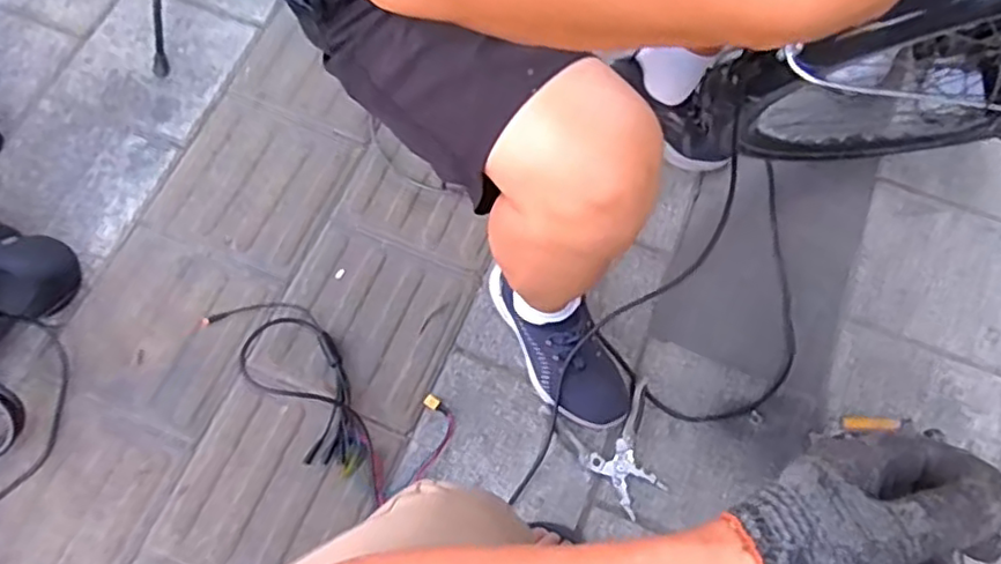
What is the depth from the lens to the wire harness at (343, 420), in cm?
97.4
